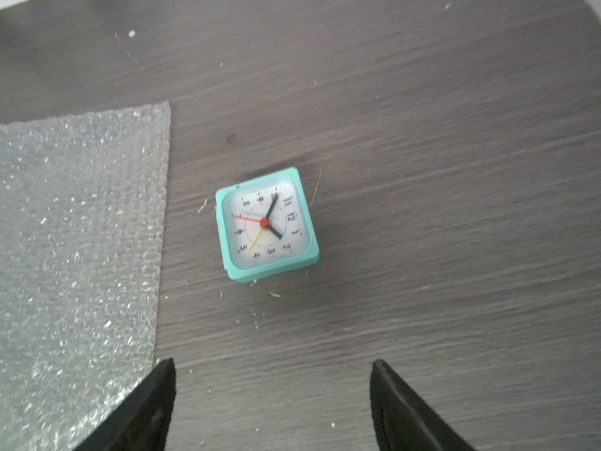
Between pixel column 364, row 309 and pixel column 7, row 101, what's closest to the camera? Pixel column 364, row 309
If I'm looking through this camera, how far away is pixel column 288, row 259? 15.4cm
At what distance from the camera does pixel column 476, row 303 appear? 16.8cm
Pixel column 277, row 326 nearer to the lens than pixel column 512, row 102? Yes
I need the actual distance from pixel column 512, row 102 to pixel column 364, row 309, not the on-screen one. 18.3cm
From this vantage point, how far off is pixel column 481, row 398? 15.5cm
Distance of pixel column 481, row 398 relative to pixel column 476, row 303? 5.0cm
